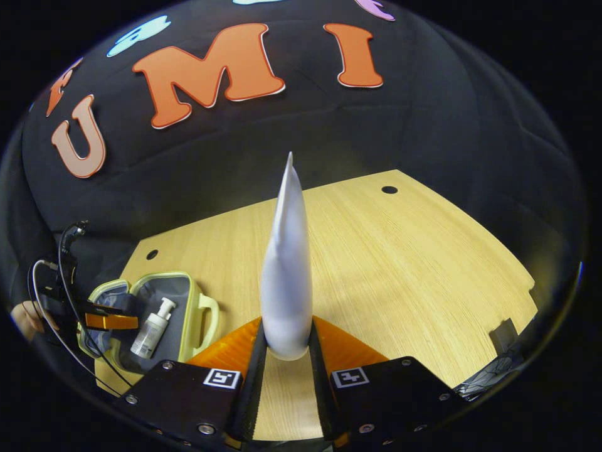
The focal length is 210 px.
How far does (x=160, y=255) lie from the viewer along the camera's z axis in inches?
20.97

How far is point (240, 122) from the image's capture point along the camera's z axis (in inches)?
17.40

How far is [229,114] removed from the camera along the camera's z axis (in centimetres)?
41.5

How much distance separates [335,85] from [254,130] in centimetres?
27.6

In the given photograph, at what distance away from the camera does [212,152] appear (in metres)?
0.479

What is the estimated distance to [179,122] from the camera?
0.378 meters

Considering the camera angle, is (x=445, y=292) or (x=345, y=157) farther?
(x=345, y=157)

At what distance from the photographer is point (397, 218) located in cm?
50.8

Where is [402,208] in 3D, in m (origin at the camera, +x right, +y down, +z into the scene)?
(0.302, -0.059, 0.536)

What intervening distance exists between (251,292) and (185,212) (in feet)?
1.368

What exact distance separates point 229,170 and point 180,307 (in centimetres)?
43.8

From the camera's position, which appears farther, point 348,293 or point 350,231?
point 350,231

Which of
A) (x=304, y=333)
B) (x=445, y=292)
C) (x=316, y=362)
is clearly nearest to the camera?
(x=316, y=362)

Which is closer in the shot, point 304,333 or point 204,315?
point 304,333

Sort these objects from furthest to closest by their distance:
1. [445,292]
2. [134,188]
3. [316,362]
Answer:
[134,188]
[445,292]
[316,362]

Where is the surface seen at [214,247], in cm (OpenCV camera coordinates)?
(-24.6, 6.7, 52.8)

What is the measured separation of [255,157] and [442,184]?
0.783 metres

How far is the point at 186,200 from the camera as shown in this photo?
56.6 centimetres

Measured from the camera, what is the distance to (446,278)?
0.319 metres

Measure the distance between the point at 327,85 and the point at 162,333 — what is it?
2.575ft

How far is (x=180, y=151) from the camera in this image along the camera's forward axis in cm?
44.2

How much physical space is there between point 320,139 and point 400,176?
359 millimetres

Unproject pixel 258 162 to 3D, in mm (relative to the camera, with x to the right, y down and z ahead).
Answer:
(-122, -213, 551)
